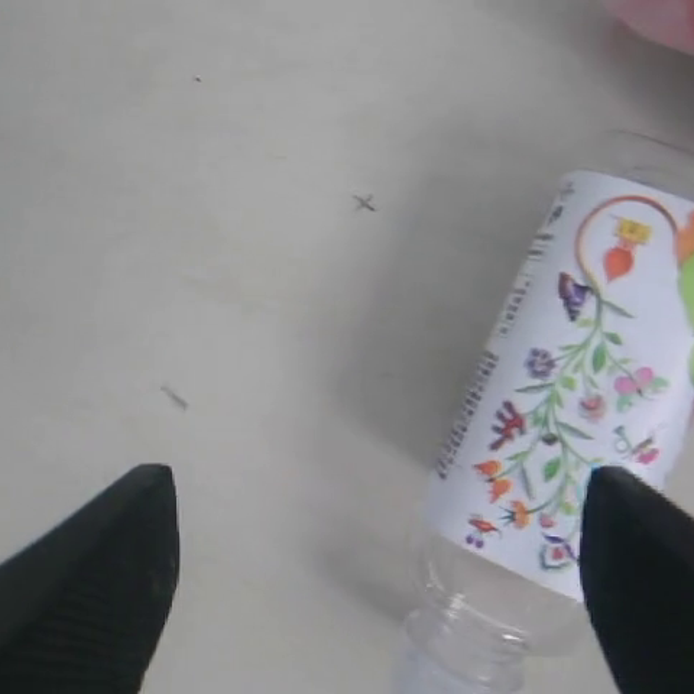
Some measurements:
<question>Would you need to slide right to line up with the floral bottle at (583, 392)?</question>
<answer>yes</answer>
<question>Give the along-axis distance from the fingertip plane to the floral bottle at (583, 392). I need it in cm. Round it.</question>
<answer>7 centimetres</answer>
